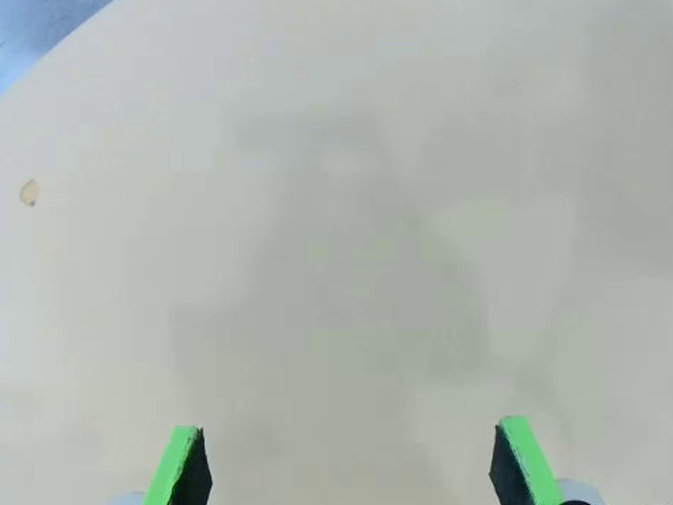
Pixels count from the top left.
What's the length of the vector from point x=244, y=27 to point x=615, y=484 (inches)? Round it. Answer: 13 inches.
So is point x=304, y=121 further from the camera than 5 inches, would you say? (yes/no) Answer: Yes.
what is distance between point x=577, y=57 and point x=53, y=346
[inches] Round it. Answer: 14 inches.
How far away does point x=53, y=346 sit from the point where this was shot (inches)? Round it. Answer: 11 inches.
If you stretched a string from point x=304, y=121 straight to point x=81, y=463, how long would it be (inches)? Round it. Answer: 9 inches.
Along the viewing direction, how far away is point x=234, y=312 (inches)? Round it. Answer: 10 inches.
